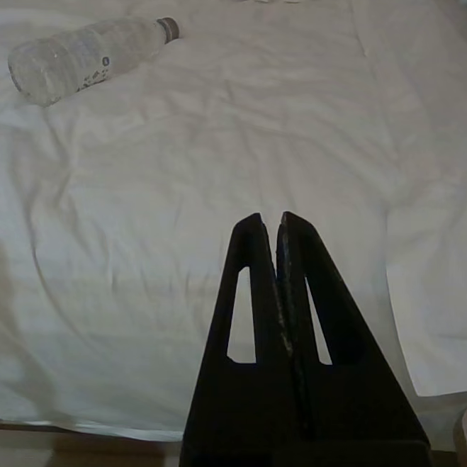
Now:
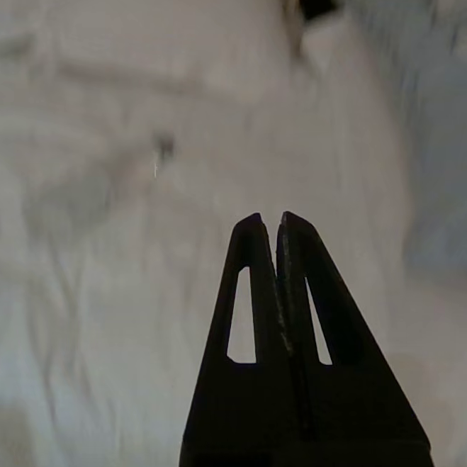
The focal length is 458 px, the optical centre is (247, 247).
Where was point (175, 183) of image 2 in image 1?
[181, 56]
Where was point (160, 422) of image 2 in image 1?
[160, 253]
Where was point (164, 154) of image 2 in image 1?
[169, 36]
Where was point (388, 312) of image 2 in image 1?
[431, 126]
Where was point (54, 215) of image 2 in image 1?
[47, 74]
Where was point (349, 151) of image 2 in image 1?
[371, 21]
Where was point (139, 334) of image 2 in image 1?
[138, 170]
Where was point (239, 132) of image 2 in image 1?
[250, 21]
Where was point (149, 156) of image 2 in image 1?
[153, 36]
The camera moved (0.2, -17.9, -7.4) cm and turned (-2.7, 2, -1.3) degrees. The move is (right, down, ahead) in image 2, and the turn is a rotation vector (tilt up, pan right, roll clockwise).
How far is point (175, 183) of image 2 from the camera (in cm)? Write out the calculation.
Match in image 1: (181, 56)
Lens distortion: small
Without the rotation = (181, 56) rotated by (2.7, -2, 1.3) degrees = (168, 27)
Parallax in y = 27 − 183 = -156 px
Pixels from centre = 27 − 247 = -220 px
Depth = (focal length × move down − pixels from centre × move ahead) / parallax = (458 × (-17.9) − (-220) × (-7.4)) / (-156) = (-8198.2 − 1628) / (-156) = -9826.2 / (-156) = 63.0 cm
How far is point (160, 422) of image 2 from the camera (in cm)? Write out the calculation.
Match in image 1: (160, 253)
Lens distortion: small
Without the rotation = (160, 253) rotated by (2.7, -2, 1.3) degrees = (143, 229)
Parallax in y = 229 − 422 = -193 px
Pixels from centre = 229 − 247 = -18 px
Depth = (focal length × move down − pixels from centre × move ahead) / parallax = (458 × (-17.9) − (-18) × (-7.4)) / (-193) = (-8198.2 − 133.2) / (-193) = -8331.4 / (-193) = 43.2 cm
